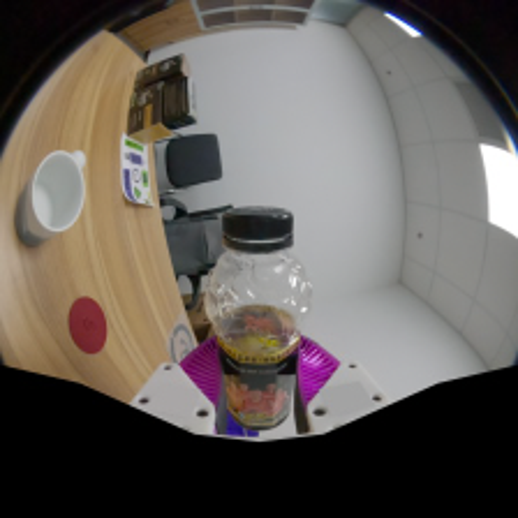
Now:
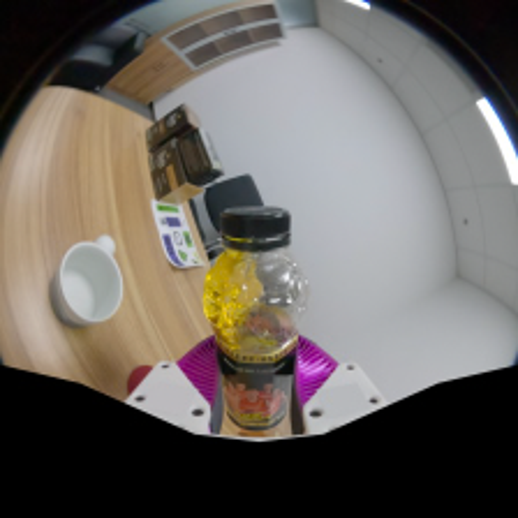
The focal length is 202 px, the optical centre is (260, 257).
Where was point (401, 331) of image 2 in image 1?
[333, 316]
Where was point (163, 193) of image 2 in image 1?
[135, 128]
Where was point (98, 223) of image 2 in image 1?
[73, 145]
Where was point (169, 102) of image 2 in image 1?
[166, 52]
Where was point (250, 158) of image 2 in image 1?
[221, 119]
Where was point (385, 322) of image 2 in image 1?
[317, 304]
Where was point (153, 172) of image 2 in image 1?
[132, 108]
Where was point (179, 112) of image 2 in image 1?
[175, 60]
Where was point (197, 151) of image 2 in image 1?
[180, 96]
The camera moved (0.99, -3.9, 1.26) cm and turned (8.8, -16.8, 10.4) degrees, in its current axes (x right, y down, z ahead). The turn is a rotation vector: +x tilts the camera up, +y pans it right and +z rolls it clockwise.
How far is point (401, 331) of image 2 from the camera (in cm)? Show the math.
In image 1: (333, 316)
Lens distortion: too large to triangulate
Depth ≈ 132.9 cm
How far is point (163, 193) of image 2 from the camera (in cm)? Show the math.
In image 1: (135, 128)
Lens distortion: too large to triangulate
Depth ≈ 44.0 cm
